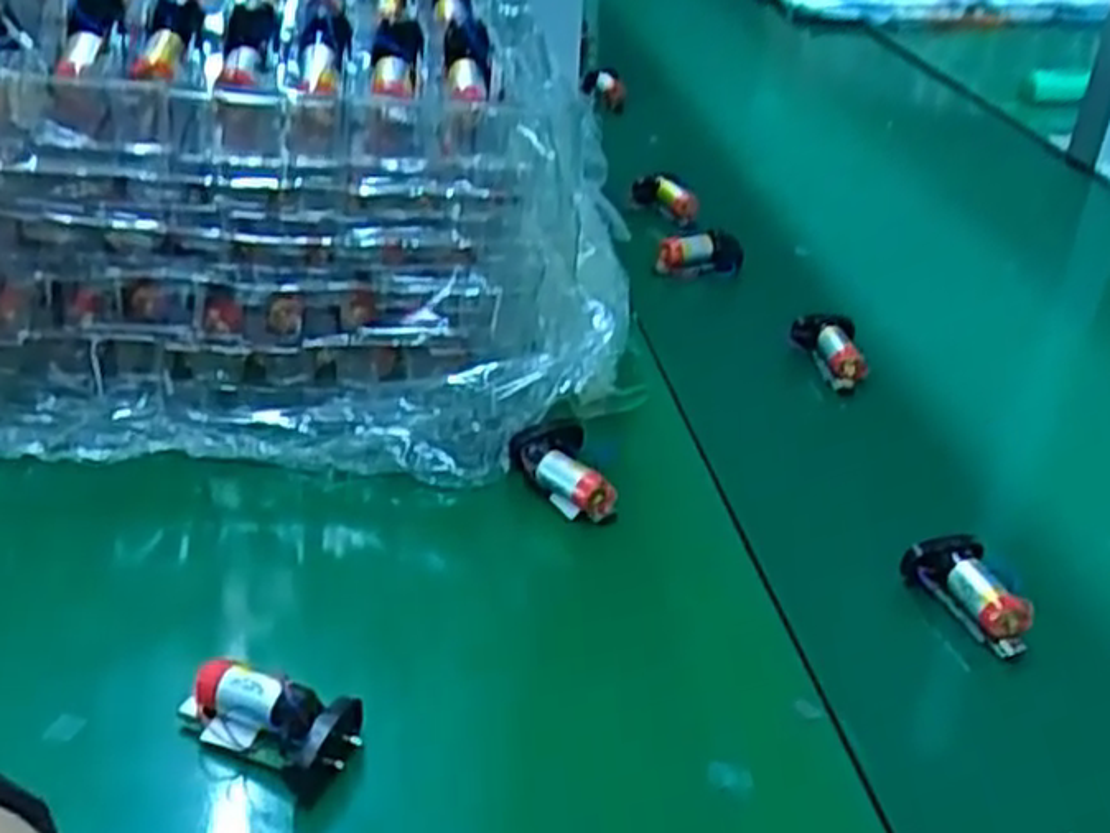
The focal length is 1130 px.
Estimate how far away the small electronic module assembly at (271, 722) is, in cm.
33.2
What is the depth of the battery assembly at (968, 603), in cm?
42.3
